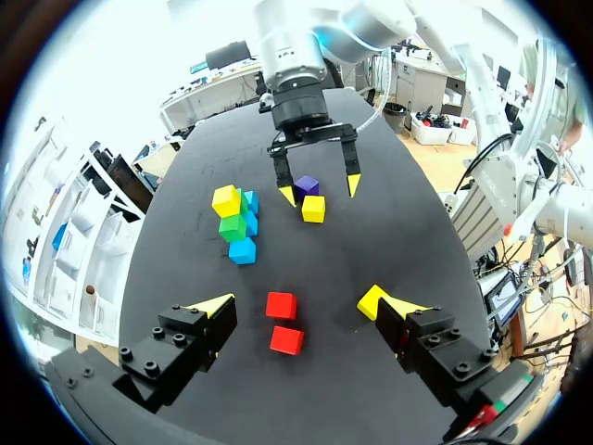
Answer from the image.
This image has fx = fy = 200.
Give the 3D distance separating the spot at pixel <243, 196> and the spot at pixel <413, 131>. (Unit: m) 1.978 m
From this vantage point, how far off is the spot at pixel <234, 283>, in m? 0.272 m
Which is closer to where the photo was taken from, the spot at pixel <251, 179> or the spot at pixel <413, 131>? the spot at pixel <251, 179>
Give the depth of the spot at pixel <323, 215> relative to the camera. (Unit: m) 0.308 m
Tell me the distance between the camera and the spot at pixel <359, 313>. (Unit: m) 0.225 m
